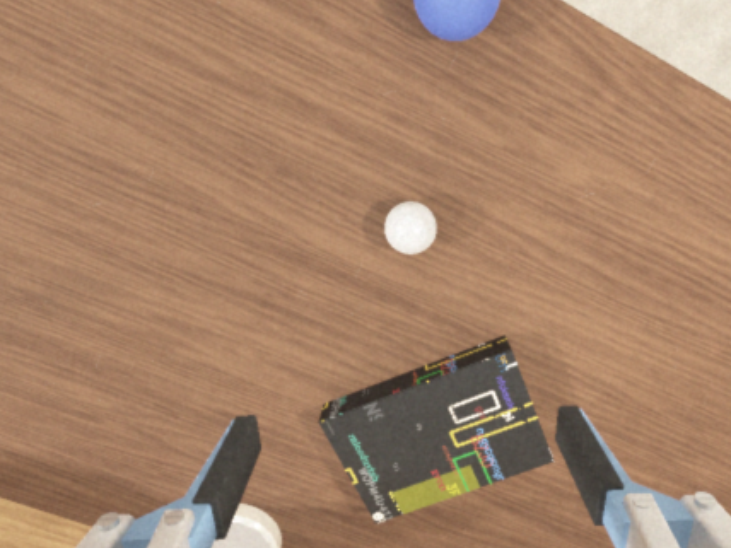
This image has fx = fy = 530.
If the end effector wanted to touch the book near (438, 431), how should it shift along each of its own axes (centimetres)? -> Right: 2.8 centimeters; down: 16.9 centimeters; forward: 24.8 centimeters
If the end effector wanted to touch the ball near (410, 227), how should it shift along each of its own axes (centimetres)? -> Right: 0.5 centimeters; up: 1.1 centimeters; forward: 24.2 centimeters
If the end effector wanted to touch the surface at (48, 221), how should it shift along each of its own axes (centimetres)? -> Left: 28.1 centimeters; up: 1.0 centimeters; forward: 28.3 centimeters
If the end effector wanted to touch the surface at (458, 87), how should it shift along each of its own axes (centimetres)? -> Right: 4.2 centimeters; up: 10.7 centimeters; forward: 28.2 centimeters
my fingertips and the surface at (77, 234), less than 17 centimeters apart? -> No
